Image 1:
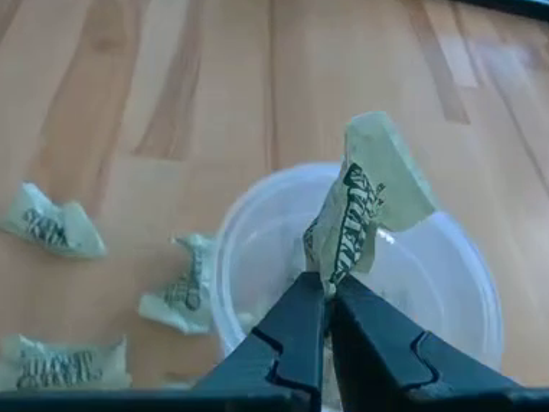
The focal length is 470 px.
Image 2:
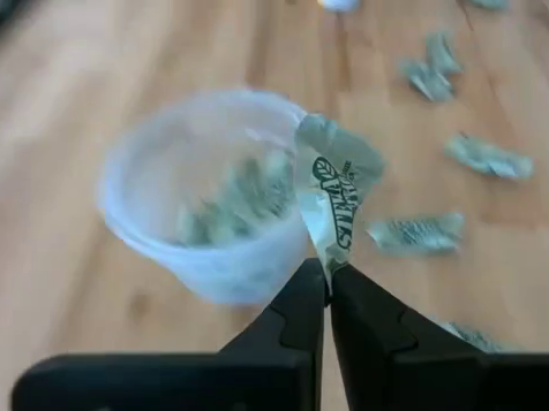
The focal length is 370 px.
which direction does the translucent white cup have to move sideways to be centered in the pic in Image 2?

Right

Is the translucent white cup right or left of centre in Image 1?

Right

